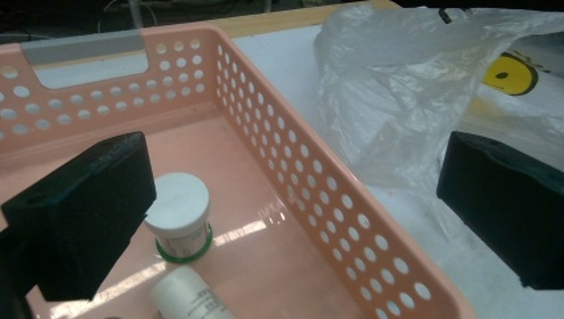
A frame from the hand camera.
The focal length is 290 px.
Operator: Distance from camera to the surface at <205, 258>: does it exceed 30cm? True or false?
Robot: false
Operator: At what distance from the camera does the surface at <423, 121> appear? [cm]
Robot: 18.5cm
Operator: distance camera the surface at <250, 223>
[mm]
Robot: 228mm
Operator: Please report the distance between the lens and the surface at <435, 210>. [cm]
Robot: 26.3cm
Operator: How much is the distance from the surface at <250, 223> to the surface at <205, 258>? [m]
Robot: 0.042m
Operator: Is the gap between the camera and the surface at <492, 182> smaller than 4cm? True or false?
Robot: false
